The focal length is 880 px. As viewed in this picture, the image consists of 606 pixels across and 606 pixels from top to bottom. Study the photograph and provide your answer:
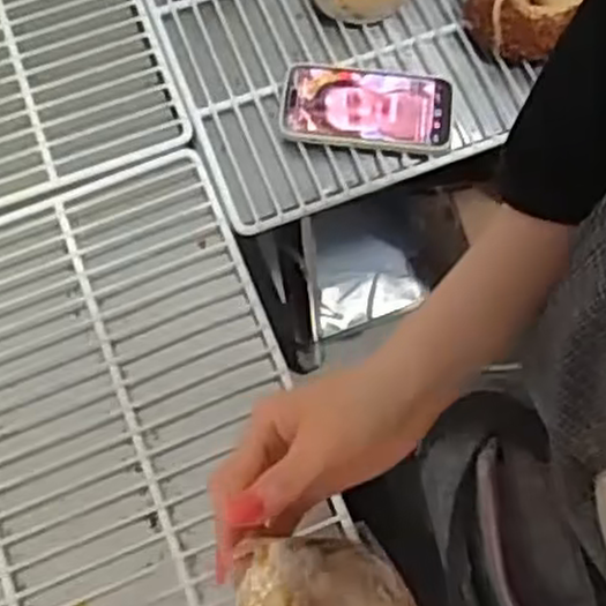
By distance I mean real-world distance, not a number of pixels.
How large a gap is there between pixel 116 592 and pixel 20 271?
0.268m

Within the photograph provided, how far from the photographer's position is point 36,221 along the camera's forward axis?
2.435 feet

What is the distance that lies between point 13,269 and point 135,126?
0.160 metres

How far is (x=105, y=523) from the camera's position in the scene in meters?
0.664

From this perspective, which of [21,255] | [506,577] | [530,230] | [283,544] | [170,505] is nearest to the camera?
[283,544]

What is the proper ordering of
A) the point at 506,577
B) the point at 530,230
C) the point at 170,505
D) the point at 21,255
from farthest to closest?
1. the point at 21,255
2. the point at 170,505
3. the point at 506,577
4. the point at 530,230

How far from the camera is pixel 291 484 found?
411mm

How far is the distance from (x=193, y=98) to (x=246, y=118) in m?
0.050

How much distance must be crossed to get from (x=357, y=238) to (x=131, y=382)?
622 mm

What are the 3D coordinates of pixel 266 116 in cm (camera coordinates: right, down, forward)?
(-3.2, -16.4, 76.3)

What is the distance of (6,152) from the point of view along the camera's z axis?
0.761 meters

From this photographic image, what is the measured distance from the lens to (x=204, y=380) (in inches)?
27.50

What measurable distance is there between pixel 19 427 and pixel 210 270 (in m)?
0.192

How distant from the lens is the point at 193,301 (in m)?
0.721

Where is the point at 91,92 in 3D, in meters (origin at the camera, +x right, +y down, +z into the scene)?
(-0.188, -0.187, 0.778)

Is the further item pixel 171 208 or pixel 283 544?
pixel 171 208

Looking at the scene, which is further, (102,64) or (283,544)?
(102,64)

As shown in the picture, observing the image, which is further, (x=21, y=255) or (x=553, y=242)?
(x=21, y=255)

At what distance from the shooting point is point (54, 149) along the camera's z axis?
75.8 cm

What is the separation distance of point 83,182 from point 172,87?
0.379 ft

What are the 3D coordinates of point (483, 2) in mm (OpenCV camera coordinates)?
(154, -257, 735)

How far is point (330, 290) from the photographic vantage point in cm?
130.1

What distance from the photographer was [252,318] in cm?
70.9
